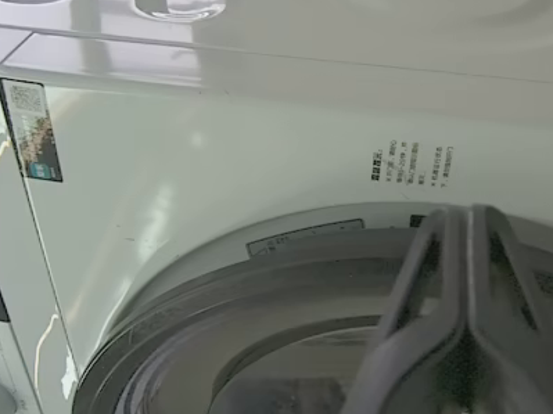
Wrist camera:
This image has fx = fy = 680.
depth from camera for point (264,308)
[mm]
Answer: approx. 441 mm
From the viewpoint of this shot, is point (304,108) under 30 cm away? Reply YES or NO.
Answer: NO
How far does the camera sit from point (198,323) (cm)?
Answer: approx. 44.9 cm
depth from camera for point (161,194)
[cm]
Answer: approx. 43.2 cm
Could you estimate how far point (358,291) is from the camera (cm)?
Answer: approx. 42.3 cm
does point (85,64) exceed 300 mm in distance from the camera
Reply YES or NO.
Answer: YES
